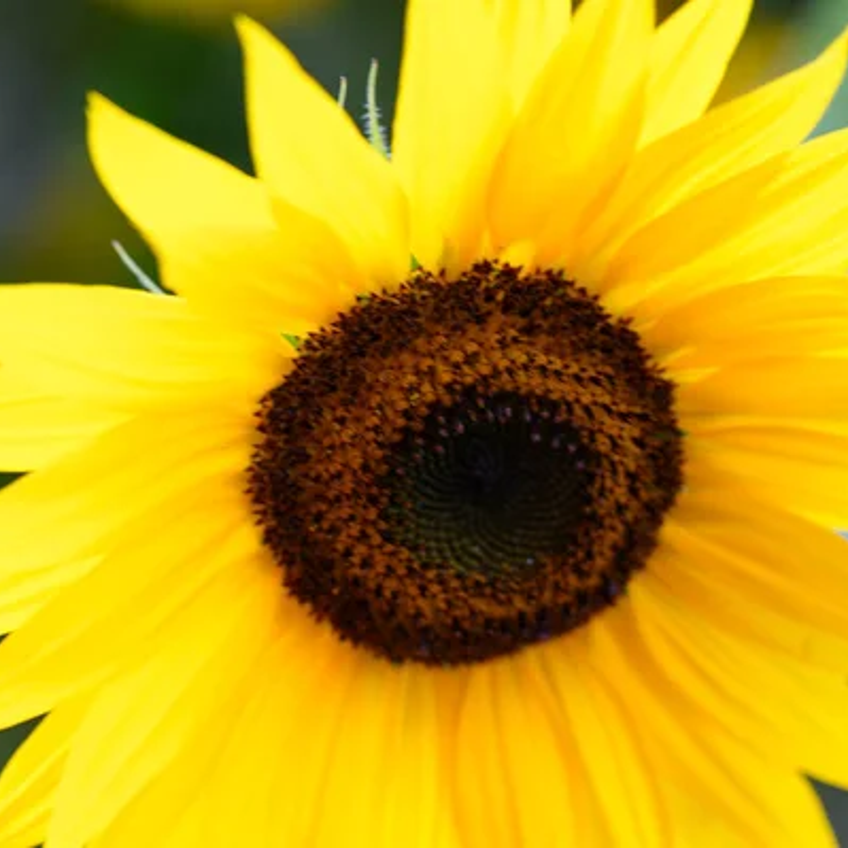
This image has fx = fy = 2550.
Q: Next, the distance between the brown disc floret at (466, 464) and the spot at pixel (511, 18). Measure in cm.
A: Measured in 3D, the distance from the brown disc floret at (466, 464) to the spot at pixel (511, 18) is 9.2 cm.
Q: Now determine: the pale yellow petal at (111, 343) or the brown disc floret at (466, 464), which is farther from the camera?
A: Of the pale yellow petal at (111, 343) and the brown disc floret at (466, 464), the more distant from the viewpoint is the brown disc floret.
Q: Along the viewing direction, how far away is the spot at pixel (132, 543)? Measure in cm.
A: From the look of it, the spot at pixel (132, 543) is 37.0 cm from the camera.
